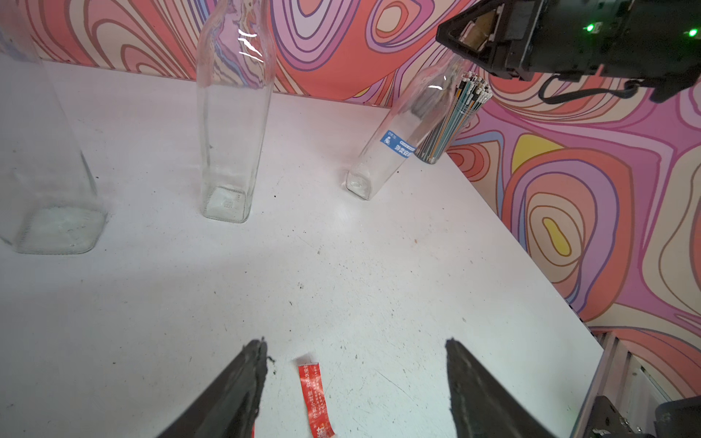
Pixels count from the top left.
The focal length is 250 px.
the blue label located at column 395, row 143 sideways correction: right 6.6 cm
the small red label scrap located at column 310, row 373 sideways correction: left 4.2 cm
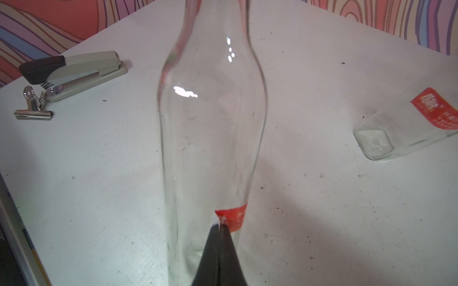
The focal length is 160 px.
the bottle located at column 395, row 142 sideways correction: right 27.0 cm
